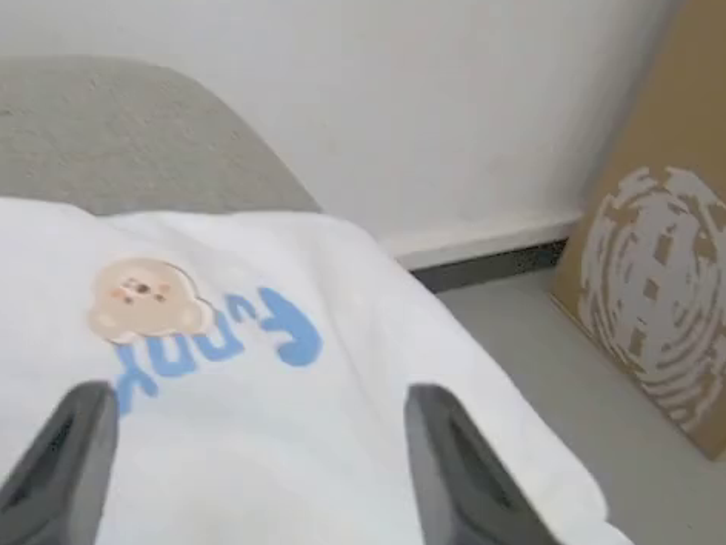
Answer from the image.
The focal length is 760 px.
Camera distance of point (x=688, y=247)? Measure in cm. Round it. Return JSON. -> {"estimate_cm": 68}
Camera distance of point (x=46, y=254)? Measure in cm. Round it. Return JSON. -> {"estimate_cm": 16}
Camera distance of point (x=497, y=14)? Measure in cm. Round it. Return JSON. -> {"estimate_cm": 64}
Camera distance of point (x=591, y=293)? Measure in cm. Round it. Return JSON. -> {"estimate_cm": 78}
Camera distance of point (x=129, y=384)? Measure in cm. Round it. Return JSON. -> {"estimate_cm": 15}
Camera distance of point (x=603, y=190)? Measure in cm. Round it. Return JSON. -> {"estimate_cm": 75}
